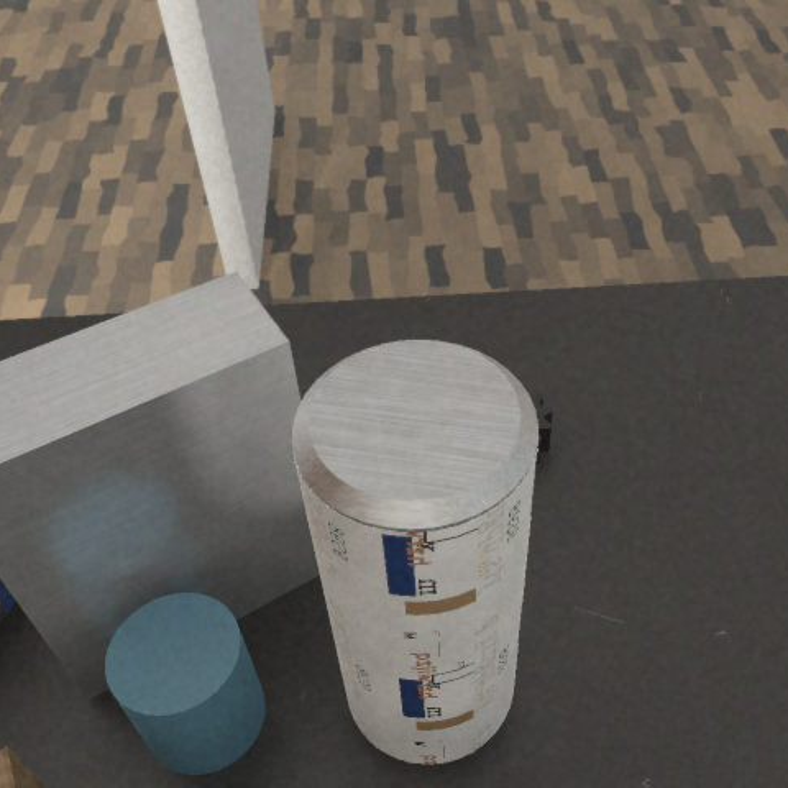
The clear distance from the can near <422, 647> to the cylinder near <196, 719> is 2.6 cm.
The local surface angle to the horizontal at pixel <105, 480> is 90°.
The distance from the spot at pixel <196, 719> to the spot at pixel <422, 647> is 7.7 cm.
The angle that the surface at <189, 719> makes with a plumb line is 0°.
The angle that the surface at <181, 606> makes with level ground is 0°.
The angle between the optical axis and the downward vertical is 42°.
